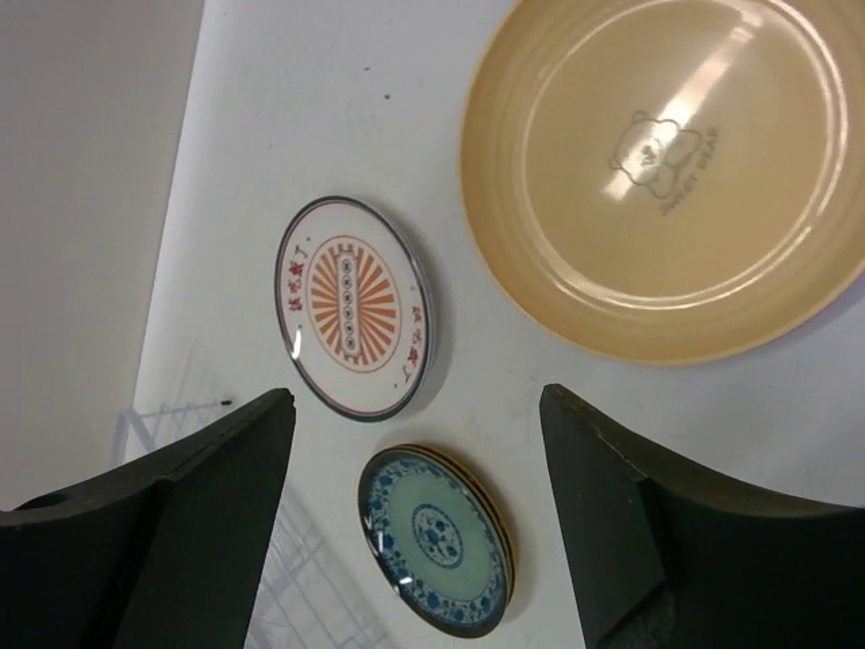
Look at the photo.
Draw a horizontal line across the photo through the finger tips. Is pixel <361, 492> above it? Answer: no
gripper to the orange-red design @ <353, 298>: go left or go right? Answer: left
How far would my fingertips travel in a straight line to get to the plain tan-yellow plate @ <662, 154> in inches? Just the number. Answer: 7.4
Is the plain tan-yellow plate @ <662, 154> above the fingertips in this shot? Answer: yes
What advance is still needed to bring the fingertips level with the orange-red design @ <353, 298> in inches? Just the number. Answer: 8.2
